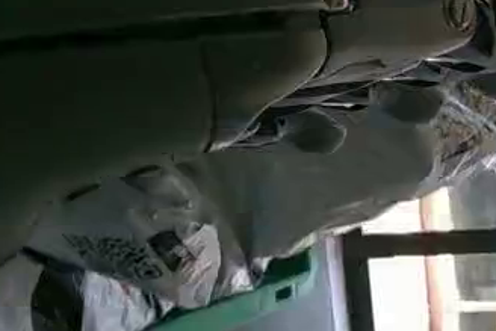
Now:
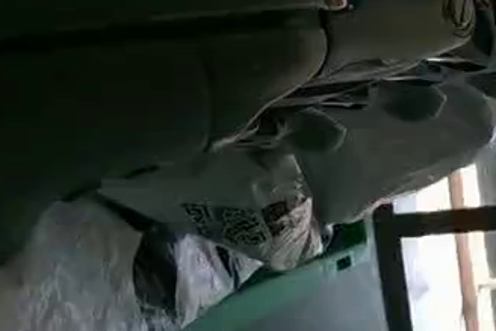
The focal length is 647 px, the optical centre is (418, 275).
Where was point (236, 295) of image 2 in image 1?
[160, 325]
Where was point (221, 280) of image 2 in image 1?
[138, 311]
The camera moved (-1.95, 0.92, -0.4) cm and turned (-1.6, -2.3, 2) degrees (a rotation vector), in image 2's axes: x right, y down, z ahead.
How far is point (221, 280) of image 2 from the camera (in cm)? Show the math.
Same point in image 1: (138, 311)
Lens distortion: small
With the camera's turn undone = (138, 311) rotated by (1.6, 2.3, -2) degrees = (170, 302)
Parallax in x = 170 - 221 = -51 px
Pixels from centre = 170 - 418 = -248 px
Depth = (focal length * move right - pixels from centre * move ahead) / parallax = (647 * (-1.95) - (-248) * (-0.4)) / (-51) = (-1261.65 - 99.2) / (-51) = -1360.85 / (-51) = 26.7 cm
